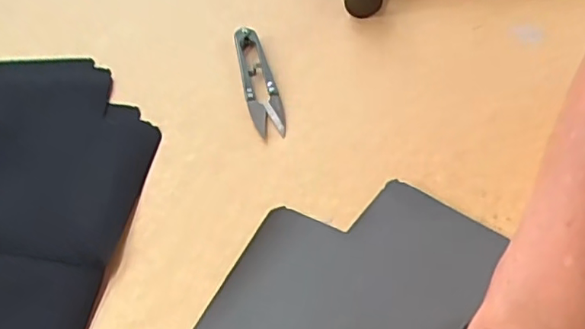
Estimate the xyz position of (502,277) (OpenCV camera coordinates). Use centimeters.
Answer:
(9.5, 5.1, 25.8)

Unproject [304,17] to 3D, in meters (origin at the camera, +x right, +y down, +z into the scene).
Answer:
(0.009, -0.116, 0.452)

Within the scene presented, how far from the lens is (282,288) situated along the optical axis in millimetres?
308

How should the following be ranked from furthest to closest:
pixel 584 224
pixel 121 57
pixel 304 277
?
1. pixel 121 57
2. pixel 304 277
3. pixel 584 224

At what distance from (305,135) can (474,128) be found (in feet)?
0.356

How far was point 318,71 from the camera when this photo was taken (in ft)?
1.341

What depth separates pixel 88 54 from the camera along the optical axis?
44.0 cm

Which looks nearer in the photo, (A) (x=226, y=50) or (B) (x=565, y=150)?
(B) (x=565, y=150)

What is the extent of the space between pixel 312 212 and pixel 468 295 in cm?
9.8

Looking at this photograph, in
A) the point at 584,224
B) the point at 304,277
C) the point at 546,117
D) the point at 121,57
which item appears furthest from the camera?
the point at 121,57

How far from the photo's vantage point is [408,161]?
355 mm

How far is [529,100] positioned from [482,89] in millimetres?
30

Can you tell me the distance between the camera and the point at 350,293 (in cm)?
30.3

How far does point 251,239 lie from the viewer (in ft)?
1.062

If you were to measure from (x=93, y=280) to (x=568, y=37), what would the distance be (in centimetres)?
34.9

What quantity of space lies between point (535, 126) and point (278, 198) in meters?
0.166

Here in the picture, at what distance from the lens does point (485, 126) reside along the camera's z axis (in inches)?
14.33

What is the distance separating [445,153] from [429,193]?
3.5 cm

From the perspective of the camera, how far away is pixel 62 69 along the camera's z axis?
0.434 metres

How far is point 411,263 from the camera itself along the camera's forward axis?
31.0 centimetres

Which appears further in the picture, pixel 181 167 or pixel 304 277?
pixel 181 167

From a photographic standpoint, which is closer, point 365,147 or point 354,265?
point 354,265

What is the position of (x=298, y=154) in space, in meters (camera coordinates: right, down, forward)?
(0.004, -0.007, 0.364)
